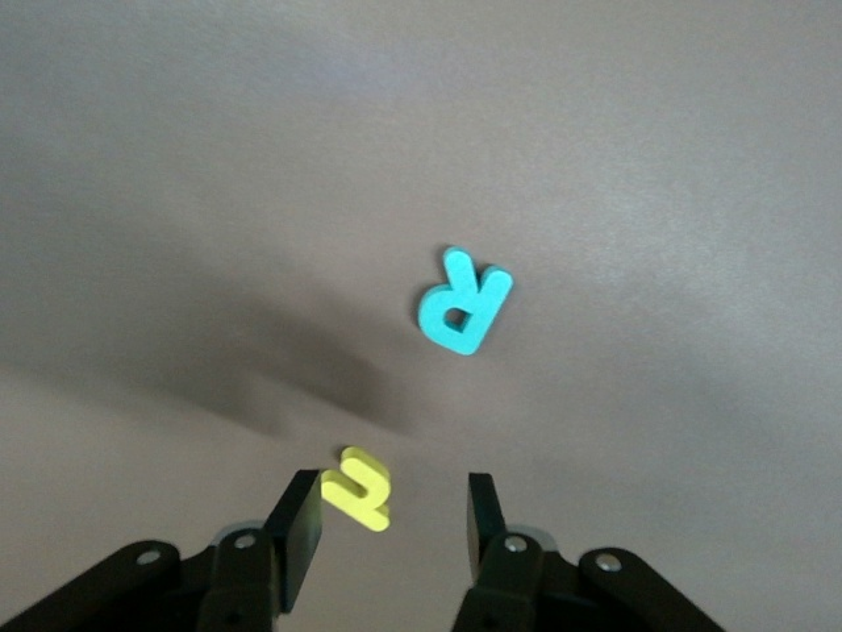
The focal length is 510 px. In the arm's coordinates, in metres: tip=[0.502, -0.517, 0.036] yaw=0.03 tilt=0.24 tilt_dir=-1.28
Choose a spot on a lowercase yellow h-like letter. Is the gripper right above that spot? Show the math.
Lowercase yellow h-like letter: at (357, 489)
Where the gripper would land: (392, 444)
Gap right in the image: about -0.016 m
Gap up in the image: about -0.019 m
Image right, in the arm's axes = (cos(yaw), sin(yaw)) = (cos(0.03), sin(0.03)) = (1.000, 0.030)
Image up, in the arm's axes = (-sin(yaw), cos(yaw)) = (-0.030, 1.000)
Move = gap right * image right + gap up * image up = -0.016 * (1.000, 0.030) + (-0.019) * (-0.030, 1.000) = (-0.015, -0.019) m
Goal = tip + move = (0.502, -0.517) + (-0.015, -0.019) = (0.487, -0.536) m
Distance to move = sqrt((-0.015)^2 + (-0.019)^2) = 0.024 m
Lined up (within 0.02 m)? 0.024 >= 0.02, so no
